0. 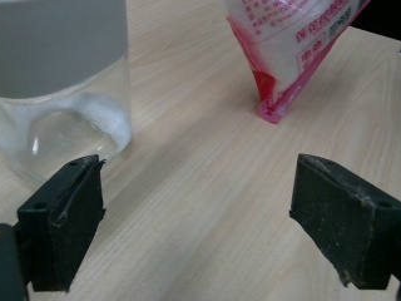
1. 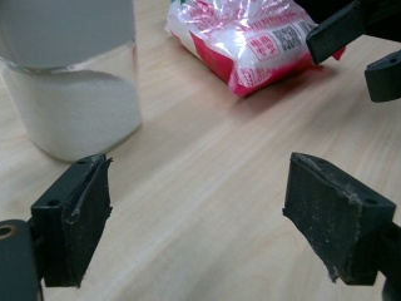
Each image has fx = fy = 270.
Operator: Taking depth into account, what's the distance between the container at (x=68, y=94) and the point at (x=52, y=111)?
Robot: 0.6 inches
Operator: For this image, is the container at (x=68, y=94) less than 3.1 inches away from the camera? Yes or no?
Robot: No
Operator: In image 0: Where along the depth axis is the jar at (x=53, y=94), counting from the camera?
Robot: 4.1 inches
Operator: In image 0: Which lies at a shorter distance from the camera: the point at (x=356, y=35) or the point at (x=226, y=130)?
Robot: The point at (x=226, y=130)
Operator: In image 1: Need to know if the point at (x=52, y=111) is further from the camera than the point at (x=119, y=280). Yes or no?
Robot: Yes
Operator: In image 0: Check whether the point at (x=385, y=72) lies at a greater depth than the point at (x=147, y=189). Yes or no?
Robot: Yes
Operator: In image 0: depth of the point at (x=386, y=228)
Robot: 2.6 inches
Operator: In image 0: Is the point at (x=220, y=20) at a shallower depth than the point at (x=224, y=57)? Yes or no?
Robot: No
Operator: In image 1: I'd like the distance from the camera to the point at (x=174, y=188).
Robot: 6.4 inches
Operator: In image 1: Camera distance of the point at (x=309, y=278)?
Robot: 5.1 inches
